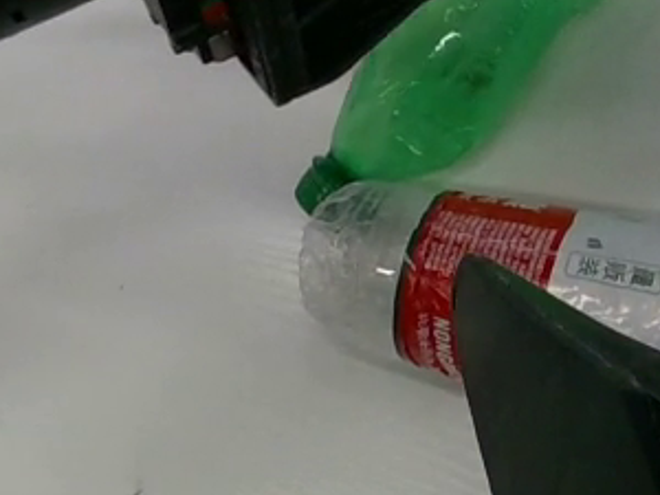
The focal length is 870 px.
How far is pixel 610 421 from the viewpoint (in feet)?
0.30

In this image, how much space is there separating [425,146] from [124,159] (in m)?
0.18

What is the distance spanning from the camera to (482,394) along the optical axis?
13.8cm

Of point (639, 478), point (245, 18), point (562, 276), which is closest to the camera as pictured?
point (639, 478)

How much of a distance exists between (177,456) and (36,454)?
0.293 ft

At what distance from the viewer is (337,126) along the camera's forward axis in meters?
0.35

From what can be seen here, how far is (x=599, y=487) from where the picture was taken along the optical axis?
0.313 feet

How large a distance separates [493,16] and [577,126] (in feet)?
0.18

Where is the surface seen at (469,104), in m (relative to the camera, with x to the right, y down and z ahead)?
(0.051, -0.053, 0.322)

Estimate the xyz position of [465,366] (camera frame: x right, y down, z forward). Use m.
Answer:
(0.022, 0.019, 0.148)

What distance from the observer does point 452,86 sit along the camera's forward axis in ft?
1.04

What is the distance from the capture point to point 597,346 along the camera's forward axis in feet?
0.35

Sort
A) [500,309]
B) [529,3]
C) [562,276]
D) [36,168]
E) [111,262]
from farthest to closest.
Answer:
[36,168], [111,262], [529,3], [562,276], [500,309]

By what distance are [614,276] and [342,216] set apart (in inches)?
3.68

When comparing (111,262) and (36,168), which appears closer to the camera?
(111,262)

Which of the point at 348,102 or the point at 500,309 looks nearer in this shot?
the point at 500,309

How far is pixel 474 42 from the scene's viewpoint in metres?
0.31

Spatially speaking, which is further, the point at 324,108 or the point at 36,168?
the point at 36,168

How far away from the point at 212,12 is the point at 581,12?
146 millimetres

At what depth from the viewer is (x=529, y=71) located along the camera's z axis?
0.32 m

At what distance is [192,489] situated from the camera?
1.239ft

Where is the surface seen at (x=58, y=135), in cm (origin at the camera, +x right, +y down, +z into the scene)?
(-15.4, -6.3, 47.8)

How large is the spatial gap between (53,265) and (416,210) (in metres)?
0.24
